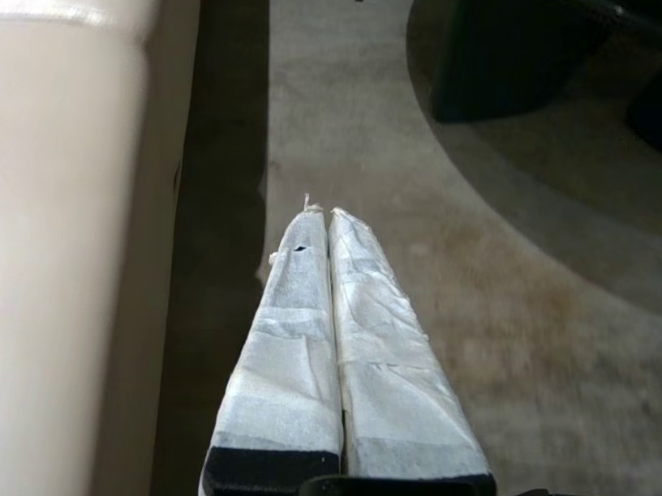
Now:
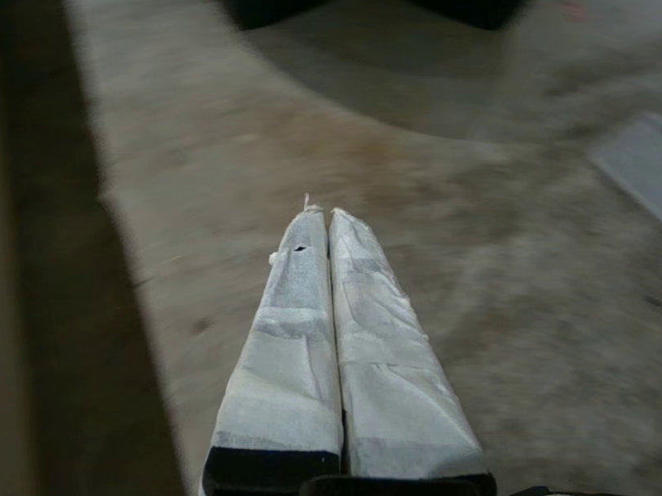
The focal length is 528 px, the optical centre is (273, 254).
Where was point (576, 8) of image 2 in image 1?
out of view
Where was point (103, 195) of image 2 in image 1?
[261, 272]
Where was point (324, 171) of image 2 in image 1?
[494, 311]
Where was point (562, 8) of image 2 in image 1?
out of view
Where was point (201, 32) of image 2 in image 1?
[394, 113]
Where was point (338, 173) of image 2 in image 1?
[511, 318]
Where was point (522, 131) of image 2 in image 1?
out of view
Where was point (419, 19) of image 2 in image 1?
[638, 154]
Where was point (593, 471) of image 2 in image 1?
out of view
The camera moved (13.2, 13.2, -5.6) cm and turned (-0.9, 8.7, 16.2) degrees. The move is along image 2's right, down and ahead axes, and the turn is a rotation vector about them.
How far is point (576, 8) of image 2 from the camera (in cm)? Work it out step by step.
In image 1: out of view, so can't triangulate
Depth ≈ 109.1 cm
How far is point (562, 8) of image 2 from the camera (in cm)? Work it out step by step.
In image 1: out of view, so can't triangulate
Depth ≈ 109.0 cm
